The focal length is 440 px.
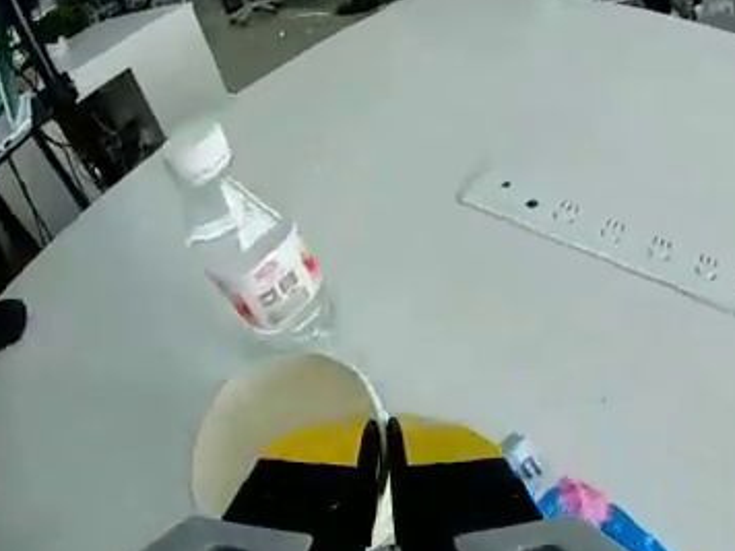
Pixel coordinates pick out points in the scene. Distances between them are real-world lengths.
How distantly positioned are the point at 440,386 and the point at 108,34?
248.6 centimetres

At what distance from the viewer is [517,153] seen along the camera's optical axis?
407mm

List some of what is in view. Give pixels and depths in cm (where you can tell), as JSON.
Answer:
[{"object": "pale paper cup", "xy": [279, 430]}, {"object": "white power strip", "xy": [630, 256], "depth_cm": 30.1}, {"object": "bottle", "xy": [248, 252], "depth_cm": 22.9}]

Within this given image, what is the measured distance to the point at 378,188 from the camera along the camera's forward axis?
0.420 metres

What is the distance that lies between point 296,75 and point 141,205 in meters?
0.326

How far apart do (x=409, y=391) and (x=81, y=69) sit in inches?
74.23

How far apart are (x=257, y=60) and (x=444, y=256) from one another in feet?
9.192

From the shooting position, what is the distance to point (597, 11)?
60.5 centimetres

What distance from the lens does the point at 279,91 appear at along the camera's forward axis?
0.622 meters

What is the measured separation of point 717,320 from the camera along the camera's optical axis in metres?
0.245

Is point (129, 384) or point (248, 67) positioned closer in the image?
point (129, 384)

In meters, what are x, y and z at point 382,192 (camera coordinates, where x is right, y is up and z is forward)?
(0.015, 0.079, 0.415)

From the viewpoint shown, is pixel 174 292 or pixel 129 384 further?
pixel 174 292

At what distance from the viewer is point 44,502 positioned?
270mm

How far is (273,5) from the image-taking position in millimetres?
3602

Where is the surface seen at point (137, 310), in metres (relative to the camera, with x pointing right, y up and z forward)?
(-0.228, -0.040, 0.391)

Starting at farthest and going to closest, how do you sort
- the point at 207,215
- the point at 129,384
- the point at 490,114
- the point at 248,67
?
the point at 248,67 → the point at 490,114 → the point at 129,384 → the point at 207,215

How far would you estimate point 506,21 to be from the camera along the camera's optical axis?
2.054 feet
